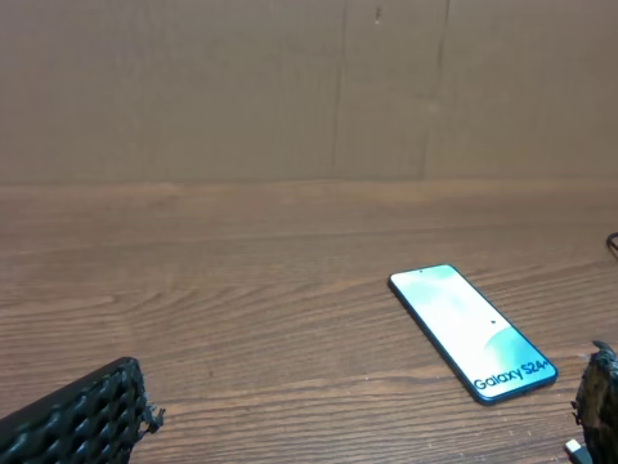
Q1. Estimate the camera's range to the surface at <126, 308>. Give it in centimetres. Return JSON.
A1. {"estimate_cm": 37.3}

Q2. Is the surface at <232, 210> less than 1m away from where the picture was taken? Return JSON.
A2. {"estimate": true}

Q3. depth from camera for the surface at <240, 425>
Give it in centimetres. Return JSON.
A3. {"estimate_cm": 27.5}

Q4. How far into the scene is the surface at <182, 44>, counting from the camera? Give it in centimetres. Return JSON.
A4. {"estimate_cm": 53.1}

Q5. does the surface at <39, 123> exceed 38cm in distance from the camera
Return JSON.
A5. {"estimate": true}

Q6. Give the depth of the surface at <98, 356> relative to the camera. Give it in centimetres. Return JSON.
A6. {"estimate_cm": 32.5}

